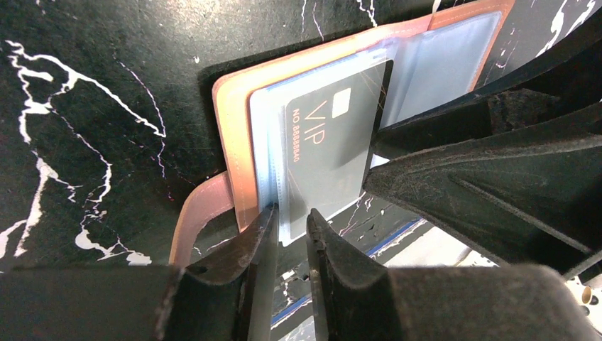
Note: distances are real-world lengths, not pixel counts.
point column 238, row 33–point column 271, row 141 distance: 3.9 centimetres.
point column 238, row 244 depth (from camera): 9.4 centimetres.
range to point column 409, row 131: 14.9 centimetres.
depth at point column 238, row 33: 9.2 centimetres.
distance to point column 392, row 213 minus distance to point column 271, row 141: 15.7 centimetres.
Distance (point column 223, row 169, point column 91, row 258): 5.8 centimetres.
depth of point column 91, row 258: 11.1 centimetres.
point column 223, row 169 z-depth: 12.2 centimetres.
